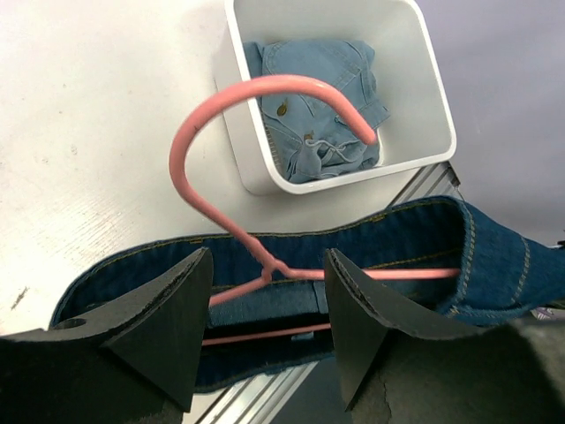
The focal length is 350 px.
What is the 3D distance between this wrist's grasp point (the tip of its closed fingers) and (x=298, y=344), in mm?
105

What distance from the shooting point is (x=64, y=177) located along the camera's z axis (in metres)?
0.47

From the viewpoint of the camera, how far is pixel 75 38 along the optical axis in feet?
1.63

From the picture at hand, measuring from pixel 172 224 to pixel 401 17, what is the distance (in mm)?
509

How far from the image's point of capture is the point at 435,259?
220 mm

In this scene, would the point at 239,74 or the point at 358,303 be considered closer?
the point at 358,303

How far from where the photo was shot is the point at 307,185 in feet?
1.42

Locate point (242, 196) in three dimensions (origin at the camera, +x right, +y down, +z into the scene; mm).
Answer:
(-63, -32, 575)

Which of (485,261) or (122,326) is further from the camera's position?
(485,261)

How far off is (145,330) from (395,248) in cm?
18.8

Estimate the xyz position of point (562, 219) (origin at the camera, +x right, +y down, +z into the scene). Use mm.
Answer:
(548, 7, 666)

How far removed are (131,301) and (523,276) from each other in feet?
0.61

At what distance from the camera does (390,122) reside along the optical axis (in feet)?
2.16

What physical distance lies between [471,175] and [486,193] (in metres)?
0.05

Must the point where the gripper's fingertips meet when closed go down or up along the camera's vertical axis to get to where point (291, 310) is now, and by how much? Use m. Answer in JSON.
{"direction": "down", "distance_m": 0.043}

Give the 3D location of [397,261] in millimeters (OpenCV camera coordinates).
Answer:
(78, 30, 231)

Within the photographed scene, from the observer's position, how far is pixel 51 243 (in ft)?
1.48

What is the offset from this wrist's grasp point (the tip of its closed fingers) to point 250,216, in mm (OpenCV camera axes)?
(-45, -16, 428)

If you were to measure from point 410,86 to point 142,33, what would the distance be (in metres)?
0.46

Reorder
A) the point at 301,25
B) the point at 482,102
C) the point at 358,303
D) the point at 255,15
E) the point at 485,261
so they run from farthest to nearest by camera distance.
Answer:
the point at 482,102 → the point at 301,25 → the point at 255,15 → the point at 485,261 → the point at 358,303

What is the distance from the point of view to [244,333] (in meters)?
0.22

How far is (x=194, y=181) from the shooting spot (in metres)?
0.55

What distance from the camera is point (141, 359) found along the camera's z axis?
7.5cm

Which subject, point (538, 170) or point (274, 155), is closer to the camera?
point (274, 155)

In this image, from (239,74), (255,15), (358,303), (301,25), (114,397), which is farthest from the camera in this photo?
(301,25)

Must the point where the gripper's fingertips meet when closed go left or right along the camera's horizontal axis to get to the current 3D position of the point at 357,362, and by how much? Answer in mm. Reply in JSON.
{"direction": "right", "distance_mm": 24}

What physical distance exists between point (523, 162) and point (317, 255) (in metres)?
0.63
